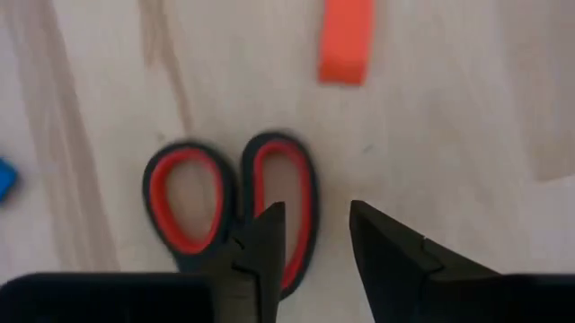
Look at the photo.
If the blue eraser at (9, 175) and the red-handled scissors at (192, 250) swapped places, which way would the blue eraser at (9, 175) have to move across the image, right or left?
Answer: Right
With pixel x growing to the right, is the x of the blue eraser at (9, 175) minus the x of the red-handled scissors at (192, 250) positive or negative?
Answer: Negative
